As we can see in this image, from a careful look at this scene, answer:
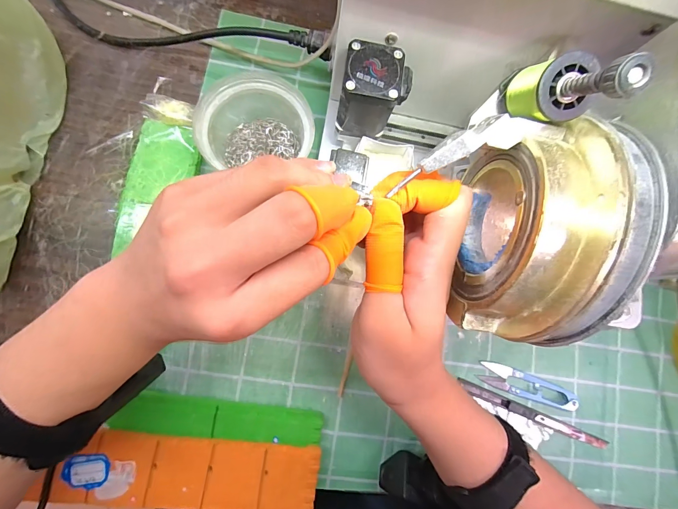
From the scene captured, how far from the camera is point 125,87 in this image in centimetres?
31.0

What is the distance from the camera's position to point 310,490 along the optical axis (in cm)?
26.1

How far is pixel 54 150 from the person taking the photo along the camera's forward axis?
0.956 ft

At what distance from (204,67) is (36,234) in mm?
225

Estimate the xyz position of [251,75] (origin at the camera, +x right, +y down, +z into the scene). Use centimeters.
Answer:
(-7.6, -15.8, 27.5)

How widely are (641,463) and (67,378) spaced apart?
0.488 meters

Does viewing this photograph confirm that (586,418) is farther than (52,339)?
Yes

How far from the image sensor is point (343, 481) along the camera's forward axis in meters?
0.289

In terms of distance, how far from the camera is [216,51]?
12.89 inches

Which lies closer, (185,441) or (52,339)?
(52,339)

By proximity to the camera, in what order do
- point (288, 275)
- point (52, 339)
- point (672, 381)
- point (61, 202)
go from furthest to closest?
point (672, 381)
point (61, 202)
point (52, 339)
point (288, 275)

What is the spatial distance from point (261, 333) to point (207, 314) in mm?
178

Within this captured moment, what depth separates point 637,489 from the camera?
31.1 cm

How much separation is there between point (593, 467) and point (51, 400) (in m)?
0.446

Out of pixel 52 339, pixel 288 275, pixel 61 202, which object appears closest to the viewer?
pixel 288 275

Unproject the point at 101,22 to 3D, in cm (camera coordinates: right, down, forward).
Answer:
(-23.7, -23.1, 31.3)

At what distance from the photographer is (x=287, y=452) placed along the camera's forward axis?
262 millimetres

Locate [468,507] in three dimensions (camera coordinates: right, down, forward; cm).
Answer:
(8.8, 17.2, 21.3)

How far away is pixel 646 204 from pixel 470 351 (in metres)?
0.224

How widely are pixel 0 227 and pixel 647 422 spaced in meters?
0.627

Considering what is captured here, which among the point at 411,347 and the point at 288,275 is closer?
the point at 288,275

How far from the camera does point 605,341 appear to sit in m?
0.332

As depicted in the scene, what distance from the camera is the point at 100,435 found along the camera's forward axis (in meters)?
0.247
